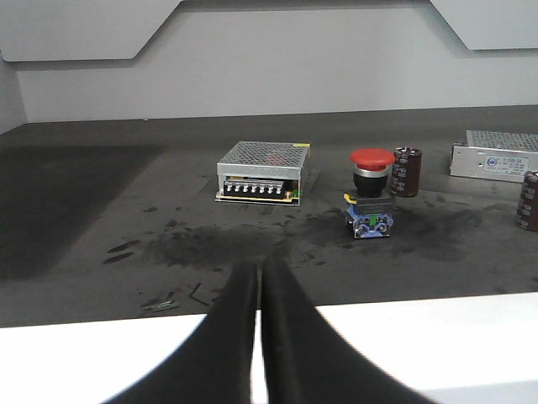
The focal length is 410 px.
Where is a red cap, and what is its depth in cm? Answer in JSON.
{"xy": [368, 159], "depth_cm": 36.1}
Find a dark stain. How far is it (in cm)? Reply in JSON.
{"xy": [123, 256], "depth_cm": 36.3}
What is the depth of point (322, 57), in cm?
93.2
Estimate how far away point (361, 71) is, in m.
0.951
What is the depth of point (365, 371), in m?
0.068
